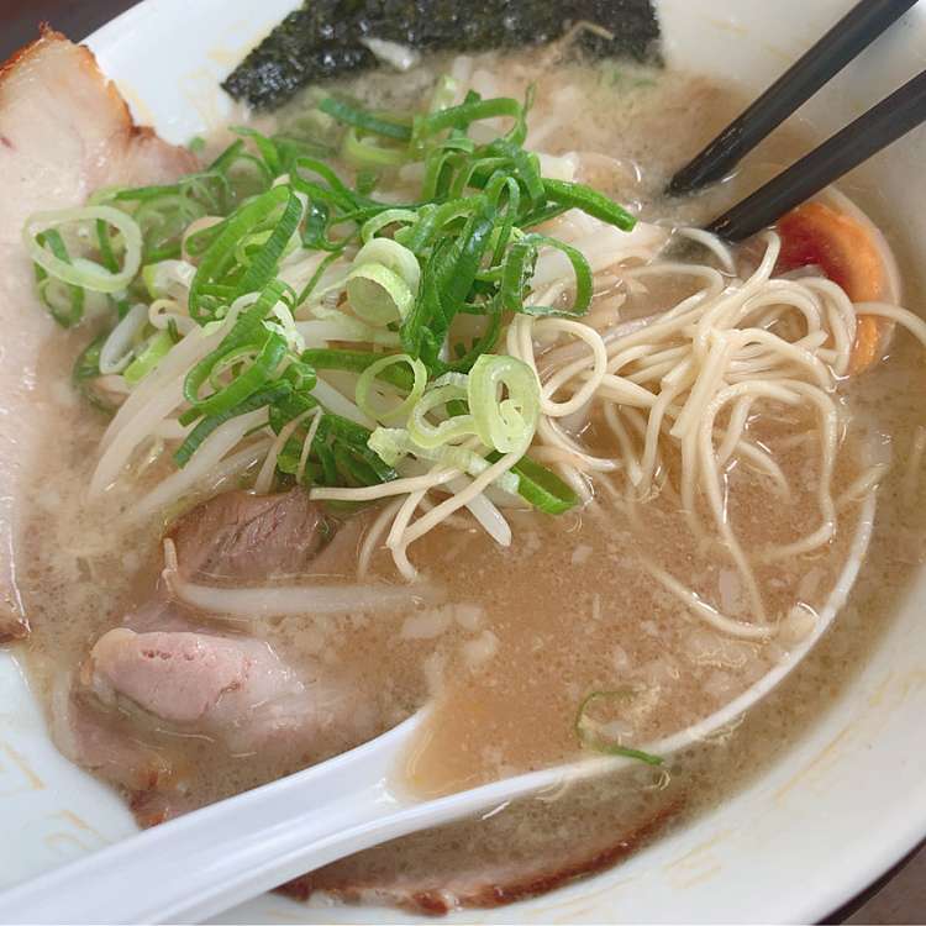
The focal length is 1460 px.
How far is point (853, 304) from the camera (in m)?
0.253
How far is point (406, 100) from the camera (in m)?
0.301
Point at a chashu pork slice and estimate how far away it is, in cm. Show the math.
Position in the image: (210, 687)
Edge pixels: (91, 657), (331, 719)
Apparent size = √((331 − 91)² + (719 − 657)²) = 248 px
Real size ≈ 3.8 cm
Distance from the camera = focal length × real size / apparent size = 1460 × 3.8 / 248 = 22.4 cm
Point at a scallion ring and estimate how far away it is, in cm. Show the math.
Position in the image: (83, 264)
Edge pixels: (22, 235), (141, 259)
Apparent size = √((141 − 22)² + (259 − 235)²) = 121 px
Real size ≈ 2.2 cm
Distance from the camera = focal length × real size / apparent size = 1460 × 2.2 / 121 = 26.5 cm
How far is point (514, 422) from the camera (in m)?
0.228
